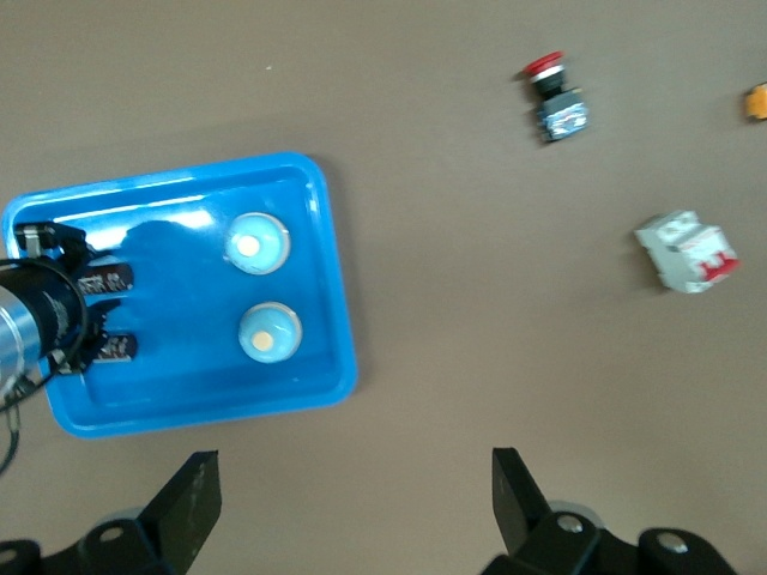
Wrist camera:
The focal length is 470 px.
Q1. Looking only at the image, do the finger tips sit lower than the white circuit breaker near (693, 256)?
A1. yes

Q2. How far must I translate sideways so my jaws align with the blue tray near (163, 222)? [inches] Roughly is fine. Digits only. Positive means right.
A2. -9

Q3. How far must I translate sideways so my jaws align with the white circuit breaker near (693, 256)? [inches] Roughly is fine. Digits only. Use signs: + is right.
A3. +12

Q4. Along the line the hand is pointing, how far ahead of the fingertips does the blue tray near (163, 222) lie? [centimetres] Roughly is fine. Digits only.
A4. 34

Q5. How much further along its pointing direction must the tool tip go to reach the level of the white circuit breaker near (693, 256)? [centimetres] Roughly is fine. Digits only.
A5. 27

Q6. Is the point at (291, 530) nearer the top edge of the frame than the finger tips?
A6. no

